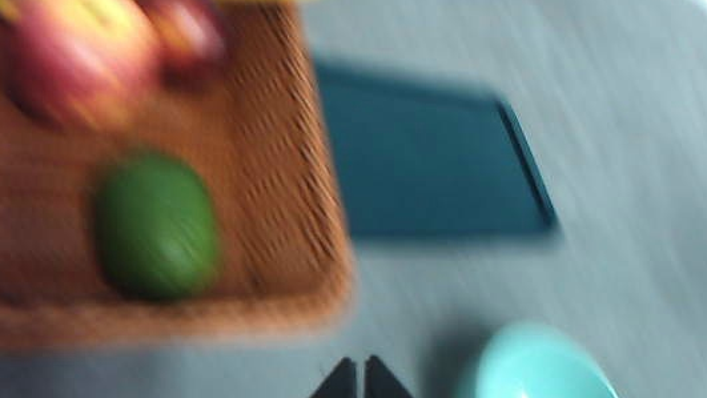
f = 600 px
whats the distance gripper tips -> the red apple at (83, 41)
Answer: Around 239 mm
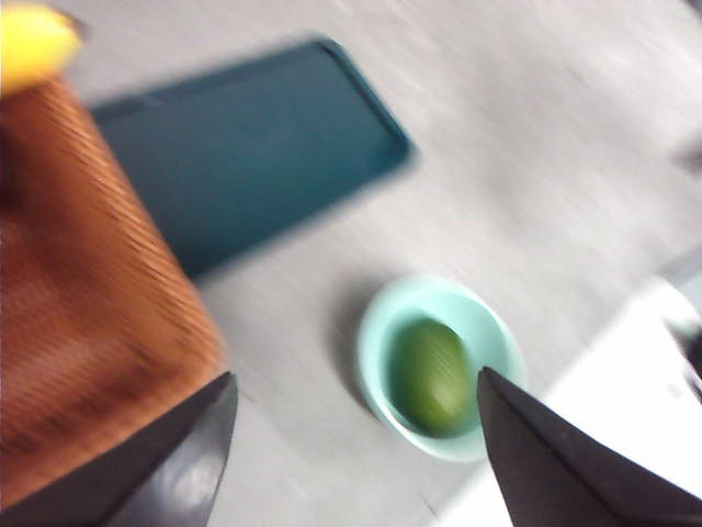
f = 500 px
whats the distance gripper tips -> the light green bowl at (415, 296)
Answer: Around 264 mm
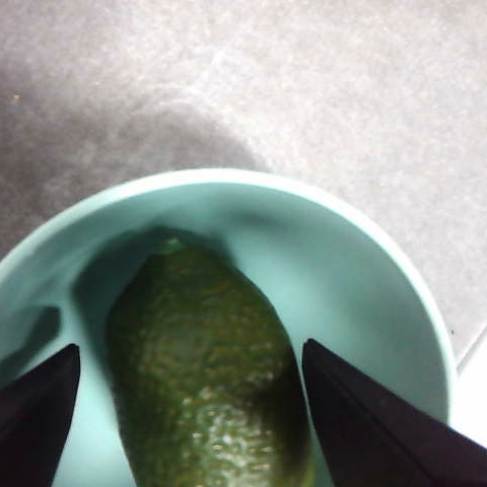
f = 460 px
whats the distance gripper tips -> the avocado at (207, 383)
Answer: Around 25 mm
